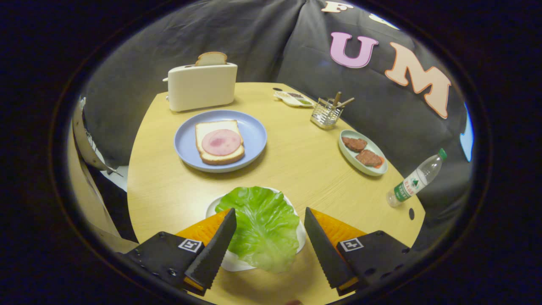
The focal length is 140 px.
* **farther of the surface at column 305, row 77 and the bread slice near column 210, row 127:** surface at column 305, row 77
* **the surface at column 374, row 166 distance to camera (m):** 0.355
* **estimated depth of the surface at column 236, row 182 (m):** 0.239
